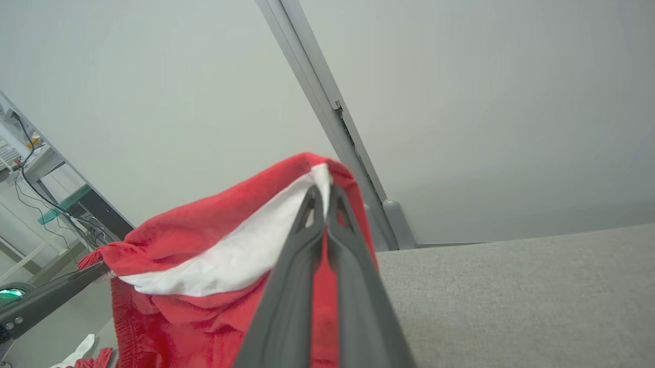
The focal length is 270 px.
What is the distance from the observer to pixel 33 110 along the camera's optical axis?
33.22 inches

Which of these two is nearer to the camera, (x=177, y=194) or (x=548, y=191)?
(x=548, y=191)

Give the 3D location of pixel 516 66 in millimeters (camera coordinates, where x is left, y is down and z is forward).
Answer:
(-294, -182, 400)

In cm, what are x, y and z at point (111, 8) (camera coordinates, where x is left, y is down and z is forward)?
(45.8, -37.3, 54.2)

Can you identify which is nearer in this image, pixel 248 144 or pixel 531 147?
pixel 531 147

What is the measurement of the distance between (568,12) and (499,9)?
0.089 m

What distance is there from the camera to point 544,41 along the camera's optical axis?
1.209ft

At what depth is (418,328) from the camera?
257mm

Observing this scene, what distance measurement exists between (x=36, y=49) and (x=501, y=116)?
1.134m

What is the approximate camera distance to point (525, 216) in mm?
553

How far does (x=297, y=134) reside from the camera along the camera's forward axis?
1.971 ft

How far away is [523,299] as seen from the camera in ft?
0.786

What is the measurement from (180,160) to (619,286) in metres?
0.895

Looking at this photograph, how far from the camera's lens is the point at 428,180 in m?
0.576

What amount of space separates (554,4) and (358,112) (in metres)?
0.328

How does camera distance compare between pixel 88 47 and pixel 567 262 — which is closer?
pixel 567 262

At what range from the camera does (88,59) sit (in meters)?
0.645

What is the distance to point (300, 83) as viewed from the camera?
1.731 ft

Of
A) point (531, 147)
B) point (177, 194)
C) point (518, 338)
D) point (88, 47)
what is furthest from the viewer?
point (177, 194)

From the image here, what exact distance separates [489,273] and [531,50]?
33.8 centimetres

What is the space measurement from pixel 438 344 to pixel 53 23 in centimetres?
100.4

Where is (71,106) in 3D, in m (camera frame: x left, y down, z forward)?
(0.768, -0.234, 0.776)

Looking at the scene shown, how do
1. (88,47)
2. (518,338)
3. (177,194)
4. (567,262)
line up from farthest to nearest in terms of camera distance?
(177,194) > (88,47) > (567,262) > (518,338)
